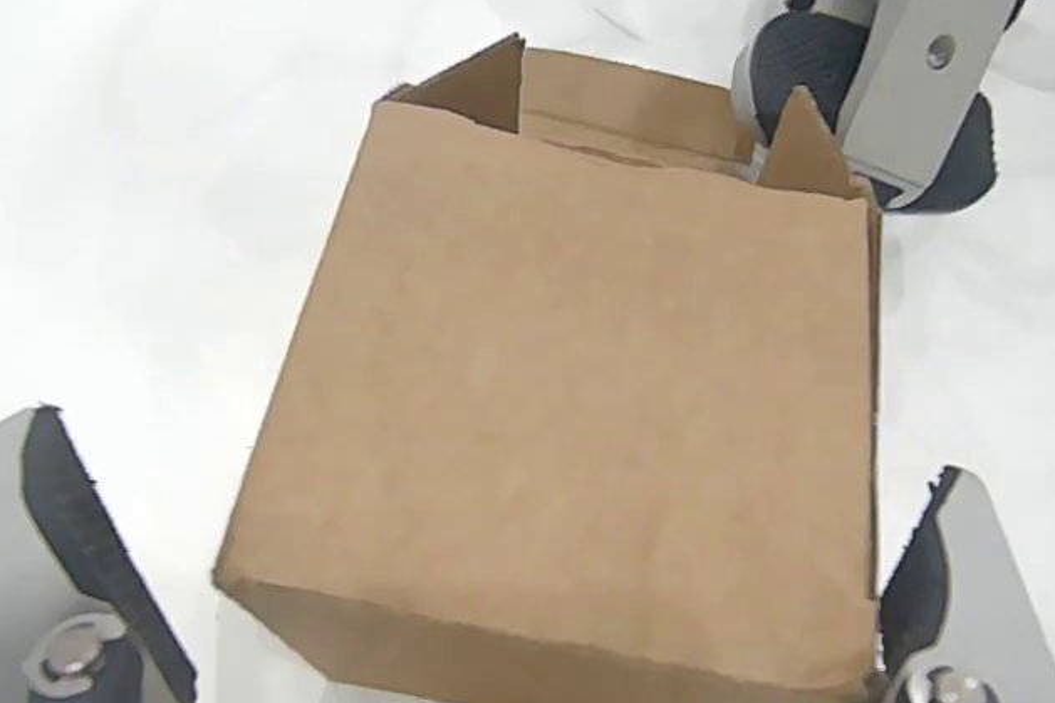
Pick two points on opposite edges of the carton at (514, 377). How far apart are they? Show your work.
Physical span ≈ 8.3 cm
Opposite edges: (293, 334), (876, 448)
Apparent span = √((876 - 293)² + (448 - 334)²) = 594 px
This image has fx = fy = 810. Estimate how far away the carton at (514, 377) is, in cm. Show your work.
Depth = focal length × physical span / apparent span = 810 × 8.3 / 594 = 11.3 cm
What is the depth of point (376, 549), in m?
0.099
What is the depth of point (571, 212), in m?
0.123
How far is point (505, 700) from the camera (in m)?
0.149
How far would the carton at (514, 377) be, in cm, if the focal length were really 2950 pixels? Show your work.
Depth = focal length × physical span / apparent span = 2950 × 8.3 / 594 = 41.2 cm
